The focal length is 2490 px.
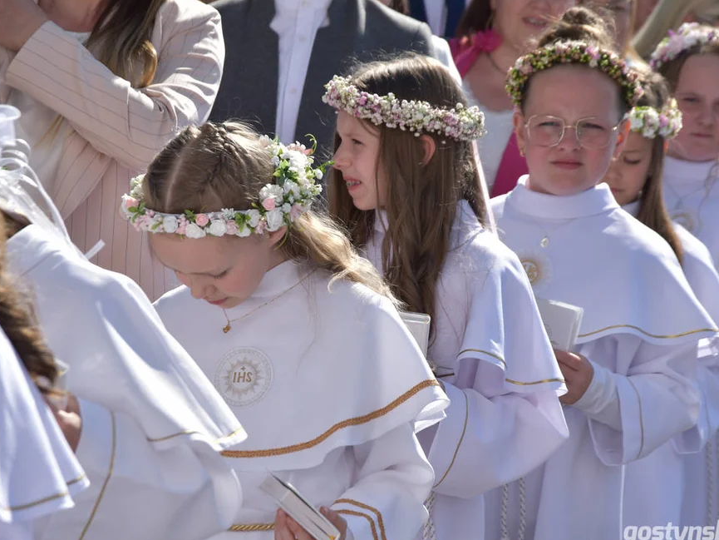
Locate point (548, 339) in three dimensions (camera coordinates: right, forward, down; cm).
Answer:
(59, 772, 22)

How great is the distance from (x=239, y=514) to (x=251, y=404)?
0.33 m

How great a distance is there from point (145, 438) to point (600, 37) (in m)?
5.38

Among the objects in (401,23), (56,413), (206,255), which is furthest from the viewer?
(401,23)

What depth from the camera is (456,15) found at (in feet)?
46.3

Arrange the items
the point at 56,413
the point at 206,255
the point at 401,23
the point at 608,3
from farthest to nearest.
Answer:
the point at 608,3, the point at 401,23, the point at 206,255, the point at 56,413

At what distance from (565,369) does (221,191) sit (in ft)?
6.77

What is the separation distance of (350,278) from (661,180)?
3661 mm

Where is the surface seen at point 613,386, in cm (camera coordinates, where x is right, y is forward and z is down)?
(87, 850, 40)

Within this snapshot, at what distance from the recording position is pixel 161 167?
6.75 meters

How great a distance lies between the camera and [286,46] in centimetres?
1019

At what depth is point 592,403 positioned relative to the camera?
331 inches

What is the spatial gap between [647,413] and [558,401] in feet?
3.16

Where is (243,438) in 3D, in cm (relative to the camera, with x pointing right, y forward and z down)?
(-23, 498, 34)

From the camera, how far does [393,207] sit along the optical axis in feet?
26.0

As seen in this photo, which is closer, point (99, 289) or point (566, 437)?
point (99, 289)

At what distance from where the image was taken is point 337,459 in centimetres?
673

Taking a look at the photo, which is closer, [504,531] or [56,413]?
[56,413]

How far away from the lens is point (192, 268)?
6.53m

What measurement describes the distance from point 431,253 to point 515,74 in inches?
82.5

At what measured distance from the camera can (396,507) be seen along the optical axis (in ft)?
21.2

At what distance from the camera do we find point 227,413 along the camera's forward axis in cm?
501

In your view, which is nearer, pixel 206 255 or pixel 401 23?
pixel 206 255
